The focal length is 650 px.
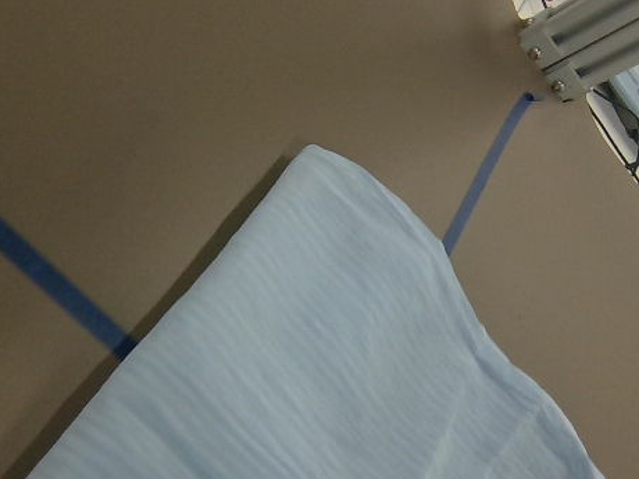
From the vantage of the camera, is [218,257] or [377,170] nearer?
[218,257]

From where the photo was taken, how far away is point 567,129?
1.718 feet

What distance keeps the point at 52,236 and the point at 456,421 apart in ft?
0.785

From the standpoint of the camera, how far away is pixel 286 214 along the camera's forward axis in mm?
330

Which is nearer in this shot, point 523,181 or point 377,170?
point 377,170

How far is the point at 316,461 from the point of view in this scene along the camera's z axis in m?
0.300

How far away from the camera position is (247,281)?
308 mm

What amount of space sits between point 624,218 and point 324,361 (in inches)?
13.51

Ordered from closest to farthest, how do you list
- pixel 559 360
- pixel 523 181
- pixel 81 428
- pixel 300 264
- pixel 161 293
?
pixel 81 428 < pixel 161 293 < pixel 300 264 < pixel 559 360 < pixel 523 181

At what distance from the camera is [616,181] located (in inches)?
21.74

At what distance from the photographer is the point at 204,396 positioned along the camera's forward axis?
27.7 cm

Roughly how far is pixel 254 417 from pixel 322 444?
0.129 ft

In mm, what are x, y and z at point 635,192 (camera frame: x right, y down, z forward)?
(273, -41, 568)

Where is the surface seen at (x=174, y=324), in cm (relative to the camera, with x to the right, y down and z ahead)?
(-6.3, 3.7, 27.7)

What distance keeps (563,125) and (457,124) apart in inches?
5.00

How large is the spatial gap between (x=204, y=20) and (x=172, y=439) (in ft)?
0.692

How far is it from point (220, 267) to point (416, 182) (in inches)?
6.13

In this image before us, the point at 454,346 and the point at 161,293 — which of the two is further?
the point at 454,346

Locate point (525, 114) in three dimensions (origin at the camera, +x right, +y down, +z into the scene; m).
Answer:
(0.155, -0.094, 0.494)

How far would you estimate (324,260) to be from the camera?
341 millimetres

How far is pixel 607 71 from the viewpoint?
0.486 metres

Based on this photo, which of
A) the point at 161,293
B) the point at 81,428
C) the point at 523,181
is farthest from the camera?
the point at 523,181

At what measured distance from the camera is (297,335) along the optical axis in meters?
0.319
